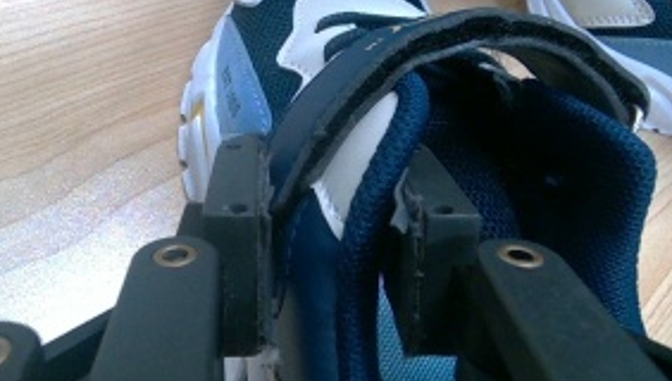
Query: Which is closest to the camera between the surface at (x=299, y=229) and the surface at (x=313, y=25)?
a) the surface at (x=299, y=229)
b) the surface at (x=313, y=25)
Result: a)
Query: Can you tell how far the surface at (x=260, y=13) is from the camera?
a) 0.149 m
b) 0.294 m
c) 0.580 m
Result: a)
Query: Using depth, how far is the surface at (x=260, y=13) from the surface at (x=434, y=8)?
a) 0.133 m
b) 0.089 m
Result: a)
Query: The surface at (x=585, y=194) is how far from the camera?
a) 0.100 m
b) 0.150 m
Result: a)
